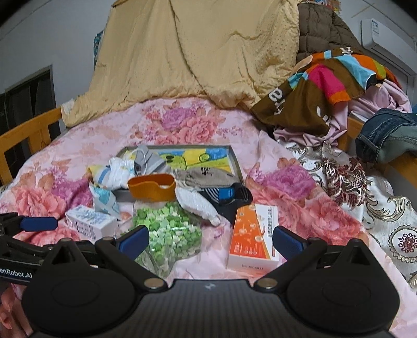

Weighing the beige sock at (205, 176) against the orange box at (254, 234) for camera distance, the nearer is the orange box.
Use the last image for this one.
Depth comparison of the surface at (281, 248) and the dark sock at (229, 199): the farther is the dark sock at (229, 199).
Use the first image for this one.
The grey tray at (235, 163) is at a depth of 52.9cm.
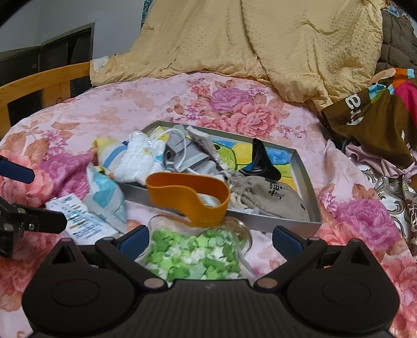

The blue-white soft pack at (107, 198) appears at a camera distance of 20.8cm.
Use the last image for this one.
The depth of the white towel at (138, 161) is 25.5cm.
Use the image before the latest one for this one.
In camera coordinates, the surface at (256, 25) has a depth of 79.3cm.
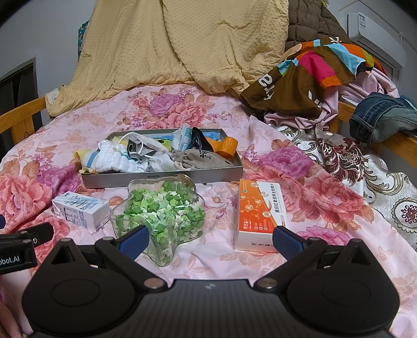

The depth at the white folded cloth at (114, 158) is 35.5cm.
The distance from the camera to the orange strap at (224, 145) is 44.2cm.
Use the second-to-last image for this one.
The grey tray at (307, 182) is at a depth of 33.2cm.
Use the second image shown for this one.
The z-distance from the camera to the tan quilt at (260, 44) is 63.1cm.
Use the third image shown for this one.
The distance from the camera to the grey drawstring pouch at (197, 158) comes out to 41.6cm.
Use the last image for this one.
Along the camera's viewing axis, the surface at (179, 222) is 26.9cm out.
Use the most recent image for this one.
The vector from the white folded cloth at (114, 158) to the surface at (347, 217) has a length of 44.3cm.
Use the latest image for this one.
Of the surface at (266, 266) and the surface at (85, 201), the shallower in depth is the surface at (266, 266).
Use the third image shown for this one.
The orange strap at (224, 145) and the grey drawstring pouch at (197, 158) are 7.2cm apart.
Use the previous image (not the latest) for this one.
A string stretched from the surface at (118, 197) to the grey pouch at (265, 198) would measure 20.2cm.
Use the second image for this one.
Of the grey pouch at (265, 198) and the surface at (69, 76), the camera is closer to the grey pouch at (265, 198).
